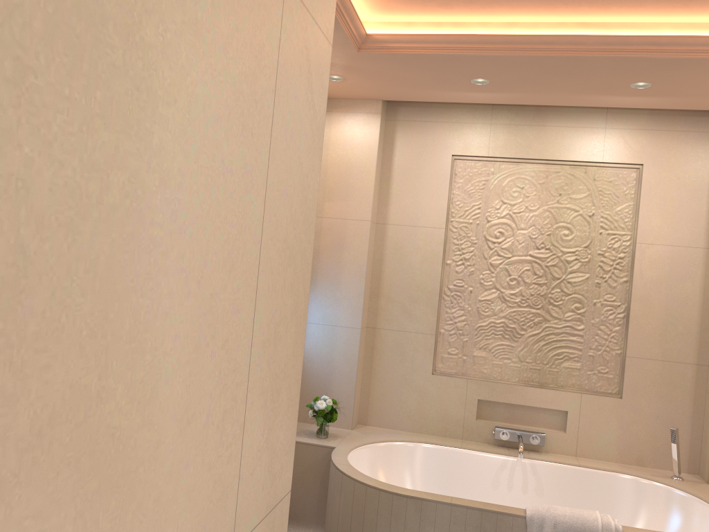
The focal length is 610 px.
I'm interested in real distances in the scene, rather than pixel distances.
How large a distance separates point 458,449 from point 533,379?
59cm

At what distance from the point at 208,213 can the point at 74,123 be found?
0.62 feet

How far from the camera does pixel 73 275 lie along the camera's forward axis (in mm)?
377

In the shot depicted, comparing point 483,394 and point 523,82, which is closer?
point 523,82

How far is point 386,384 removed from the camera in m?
3.74

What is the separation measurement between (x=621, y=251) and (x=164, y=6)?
3467mm

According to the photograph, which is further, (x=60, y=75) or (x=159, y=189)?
(x=159, y=189)

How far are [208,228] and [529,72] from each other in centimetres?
272

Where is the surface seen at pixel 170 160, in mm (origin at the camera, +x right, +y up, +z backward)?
(-142, 82, -475)

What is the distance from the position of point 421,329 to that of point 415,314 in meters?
0.10

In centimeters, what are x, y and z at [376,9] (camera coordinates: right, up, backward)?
(10, 114, -274)

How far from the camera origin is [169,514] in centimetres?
53

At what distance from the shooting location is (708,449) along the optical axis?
3251 millimetres

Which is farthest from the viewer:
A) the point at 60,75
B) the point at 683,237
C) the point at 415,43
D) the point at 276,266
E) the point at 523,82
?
the point at 683,237

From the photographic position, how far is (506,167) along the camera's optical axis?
3642mm

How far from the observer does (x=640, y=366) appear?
11.3 feet

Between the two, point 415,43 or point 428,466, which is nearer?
point 415,43

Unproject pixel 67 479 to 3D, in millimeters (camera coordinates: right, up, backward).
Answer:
(-182, -135, -389)

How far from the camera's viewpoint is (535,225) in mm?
3597

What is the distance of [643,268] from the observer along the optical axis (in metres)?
3.44

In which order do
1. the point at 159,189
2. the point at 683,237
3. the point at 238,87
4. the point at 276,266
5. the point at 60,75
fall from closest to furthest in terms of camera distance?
the point at 60,75
the point at 159,189
the point at 238,87
the point at 276,266
the point at 683,237

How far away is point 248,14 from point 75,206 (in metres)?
0.31

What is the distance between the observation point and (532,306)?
3591mm
